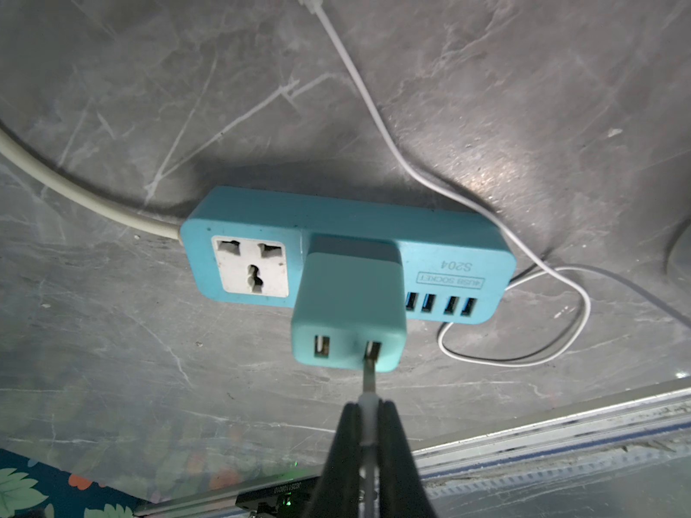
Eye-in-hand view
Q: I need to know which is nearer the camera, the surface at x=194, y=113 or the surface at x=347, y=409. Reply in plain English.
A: The surface at x=347, y=409 is closer.
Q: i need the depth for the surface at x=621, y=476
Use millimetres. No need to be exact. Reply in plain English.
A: The camera is 318 mm from the surface at x=621, y=476.
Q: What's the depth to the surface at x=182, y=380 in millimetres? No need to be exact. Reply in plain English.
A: Its depth is about 265 mm.
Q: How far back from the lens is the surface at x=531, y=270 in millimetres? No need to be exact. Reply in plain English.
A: The surface at x=531, y=270 sits about 171 mm away.
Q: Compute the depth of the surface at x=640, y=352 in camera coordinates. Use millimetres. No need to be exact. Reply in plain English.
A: Its depth is about 205 mm.
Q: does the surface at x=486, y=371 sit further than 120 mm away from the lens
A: yes
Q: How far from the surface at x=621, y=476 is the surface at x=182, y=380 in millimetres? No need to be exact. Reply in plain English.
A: It comes to 480 mm.
